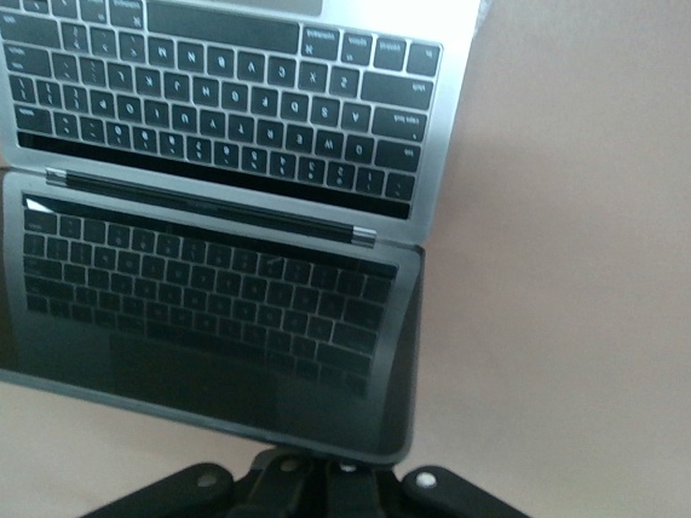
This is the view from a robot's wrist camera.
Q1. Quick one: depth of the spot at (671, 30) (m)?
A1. about 0.24 m

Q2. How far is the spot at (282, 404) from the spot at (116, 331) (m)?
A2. about 0.08 m

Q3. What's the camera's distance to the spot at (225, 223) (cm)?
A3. about 30 cm

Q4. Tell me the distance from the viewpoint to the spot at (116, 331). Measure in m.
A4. about 0.18 m

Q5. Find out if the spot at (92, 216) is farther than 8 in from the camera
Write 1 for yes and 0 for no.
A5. 1

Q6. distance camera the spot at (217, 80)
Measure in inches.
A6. about 11 in

